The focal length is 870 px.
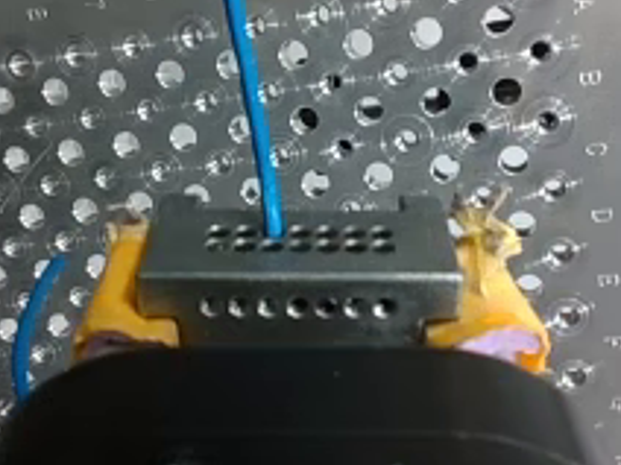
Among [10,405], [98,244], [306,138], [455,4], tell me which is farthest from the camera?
[10,405]

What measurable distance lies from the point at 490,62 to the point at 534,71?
12 mm

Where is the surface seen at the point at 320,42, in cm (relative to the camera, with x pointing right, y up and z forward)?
(0.3, 5.7, 25.9)

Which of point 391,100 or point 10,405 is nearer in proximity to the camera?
point 391,100

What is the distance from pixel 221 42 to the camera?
265 millimetres

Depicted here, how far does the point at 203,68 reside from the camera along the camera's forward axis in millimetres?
269

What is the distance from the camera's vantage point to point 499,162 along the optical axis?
0.259 meters

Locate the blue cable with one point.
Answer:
[238, 33]

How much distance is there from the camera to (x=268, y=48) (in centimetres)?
26.3

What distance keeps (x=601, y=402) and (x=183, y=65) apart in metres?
0.167

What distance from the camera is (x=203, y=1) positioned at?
0.263 metres

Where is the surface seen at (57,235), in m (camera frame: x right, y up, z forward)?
(-0.087, -0.001, 0.299)

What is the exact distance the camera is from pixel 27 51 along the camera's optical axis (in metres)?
0.280

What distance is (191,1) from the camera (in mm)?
263

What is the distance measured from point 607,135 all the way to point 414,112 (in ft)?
0.180

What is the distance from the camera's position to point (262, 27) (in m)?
0.263

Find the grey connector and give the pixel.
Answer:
[294, 238]

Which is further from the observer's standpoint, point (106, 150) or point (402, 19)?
point (106, 150)

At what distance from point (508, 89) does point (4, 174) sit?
0.168 m
